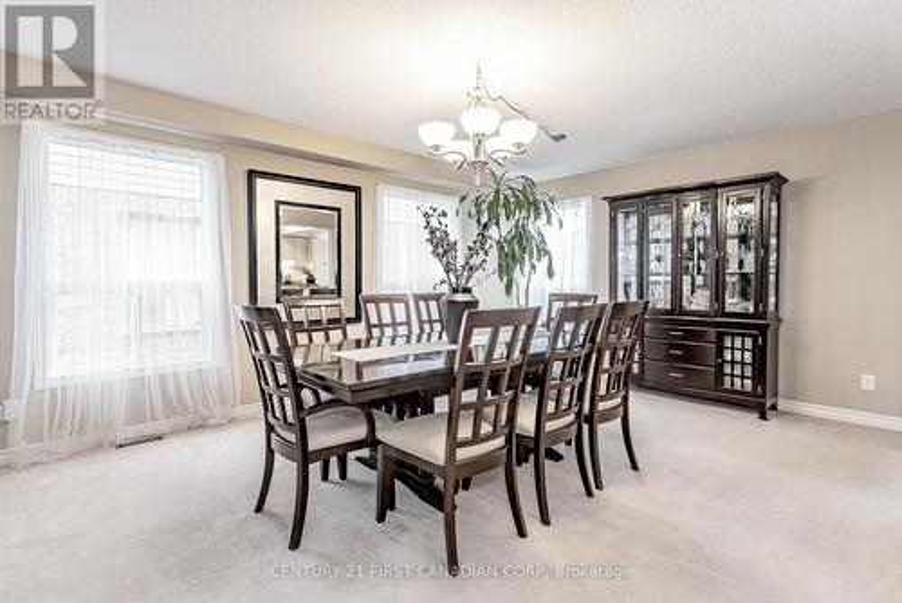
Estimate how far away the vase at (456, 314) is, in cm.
292.3
